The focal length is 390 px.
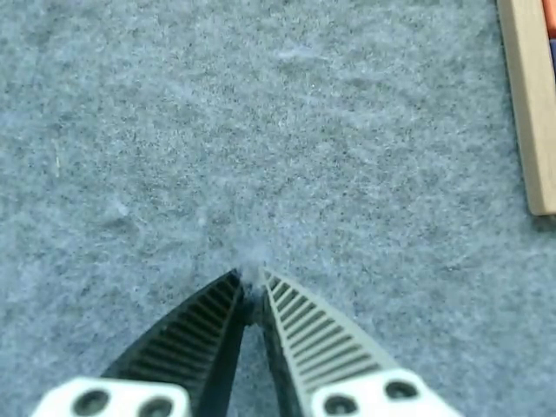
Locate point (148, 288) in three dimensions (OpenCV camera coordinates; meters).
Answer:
(-0.045, 0.028, 0.138)

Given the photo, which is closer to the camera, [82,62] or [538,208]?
[538,208]

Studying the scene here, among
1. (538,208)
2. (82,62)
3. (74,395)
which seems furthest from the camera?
(82,62)

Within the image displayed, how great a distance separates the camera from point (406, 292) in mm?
133

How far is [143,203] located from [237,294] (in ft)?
0.174

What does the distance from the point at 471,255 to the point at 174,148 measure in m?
0.110

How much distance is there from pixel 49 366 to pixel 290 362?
100 mm

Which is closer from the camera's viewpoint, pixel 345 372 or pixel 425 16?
pixel 345 372

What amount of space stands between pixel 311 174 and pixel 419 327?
0.063 meters

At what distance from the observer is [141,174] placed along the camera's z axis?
143mm

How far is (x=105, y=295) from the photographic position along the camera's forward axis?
139 mm

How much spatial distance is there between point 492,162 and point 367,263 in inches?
2.19

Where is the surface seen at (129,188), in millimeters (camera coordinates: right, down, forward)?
(-54, -7, 143)

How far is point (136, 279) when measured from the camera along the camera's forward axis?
13.9 centimetres

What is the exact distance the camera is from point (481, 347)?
129 millimetres

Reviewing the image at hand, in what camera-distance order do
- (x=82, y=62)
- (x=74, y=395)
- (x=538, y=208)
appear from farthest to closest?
1. (x=82, y=62)
2. (x=538, y=208)
3. (x=74, y=395)

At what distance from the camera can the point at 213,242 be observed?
0.139 m

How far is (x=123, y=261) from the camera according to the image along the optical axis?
14.0 cm

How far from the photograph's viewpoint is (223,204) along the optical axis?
14.0 cm

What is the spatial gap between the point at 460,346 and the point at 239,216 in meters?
0.086

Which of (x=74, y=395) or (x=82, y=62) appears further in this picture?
(x=82, y=62)

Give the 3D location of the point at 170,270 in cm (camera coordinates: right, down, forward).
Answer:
(-3.8, 2.2, 13.8)

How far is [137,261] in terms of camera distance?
13.9 centimetres
